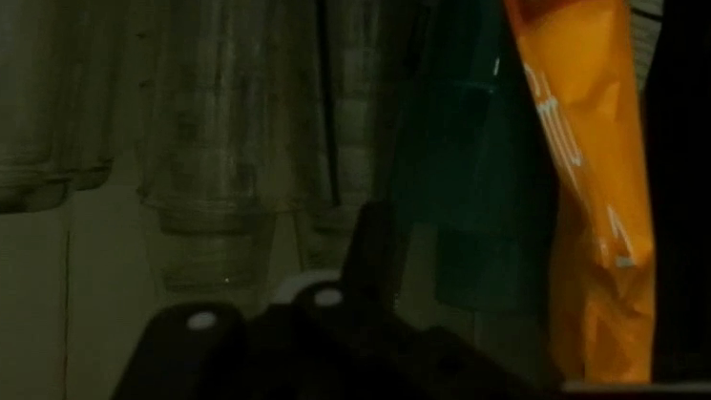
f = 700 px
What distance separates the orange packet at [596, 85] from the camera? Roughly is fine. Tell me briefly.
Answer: Estimated at 7 inches.
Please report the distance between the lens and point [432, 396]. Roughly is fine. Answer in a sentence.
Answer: It's 3 inches away.
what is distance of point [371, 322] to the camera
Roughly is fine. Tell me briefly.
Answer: Estimated at 4 inches.
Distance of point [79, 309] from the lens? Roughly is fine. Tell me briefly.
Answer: Close to 17 inches.
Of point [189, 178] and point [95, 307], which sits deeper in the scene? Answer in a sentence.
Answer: Point [95, 307] is deeper.
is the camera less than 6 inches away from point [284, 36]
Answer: No
